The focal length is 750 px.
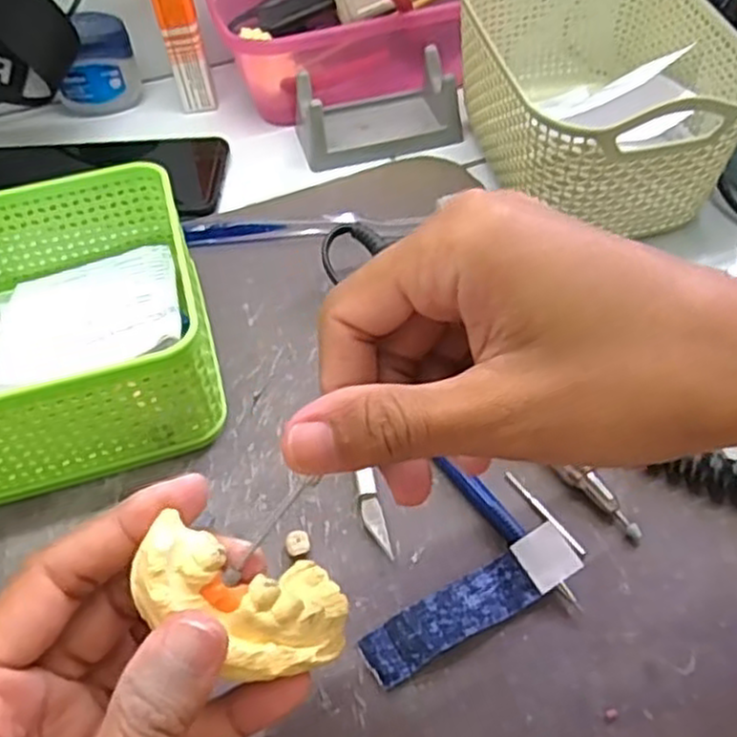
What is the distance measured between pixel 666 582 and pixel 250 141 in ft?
1.151

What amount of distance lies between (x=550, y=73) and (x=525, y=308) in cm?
35.7

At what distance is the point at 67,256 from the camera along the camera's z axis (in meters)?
0.378

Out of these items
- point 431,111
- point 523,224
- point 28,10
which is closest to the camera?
point 523,224

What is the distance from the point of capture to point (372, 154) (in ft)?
1.492

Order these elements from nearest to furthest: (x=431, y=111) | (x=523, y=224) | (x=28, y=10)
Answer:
(x=523, y=224) → (x=28, y=10) → (x=431, y=111)

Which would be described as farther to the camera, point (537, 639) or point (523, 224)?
point (537, 639)

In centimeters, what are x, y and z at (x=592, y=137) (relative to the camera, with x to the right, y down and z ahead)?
(9.9, -10.1, 32.8)

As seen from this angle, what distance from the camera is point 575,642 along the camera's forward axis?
10.31 inches

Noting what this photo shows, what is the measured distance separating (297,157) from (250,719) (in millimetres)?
343

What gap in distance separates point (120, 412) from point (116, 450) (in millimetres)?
23

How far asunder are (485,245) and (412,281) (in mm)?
21

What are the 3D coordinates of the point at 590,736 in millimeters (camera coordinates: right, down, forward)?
(72, 120, 242)

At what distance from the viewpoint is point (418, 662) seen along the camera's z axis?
10.10 inches

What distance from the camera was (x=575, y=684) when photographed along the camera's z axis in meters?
0.253

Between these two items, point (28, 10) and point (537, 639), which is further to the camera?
point (28, 10)

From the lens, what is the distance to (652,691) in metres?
0.251

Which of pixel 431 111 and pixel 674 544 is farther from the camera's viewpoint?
pixel 431 111

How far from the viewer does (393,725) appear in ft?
0.812

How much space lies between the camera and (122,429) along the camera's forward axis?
11.73 inches

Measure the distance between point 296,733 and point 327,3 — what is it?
432 mm

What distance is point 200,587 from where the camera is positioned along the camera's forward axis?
0.632 feet

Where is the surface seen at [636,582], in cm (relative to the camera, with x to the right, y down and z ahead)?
(9.9, 7.9, 27.5)
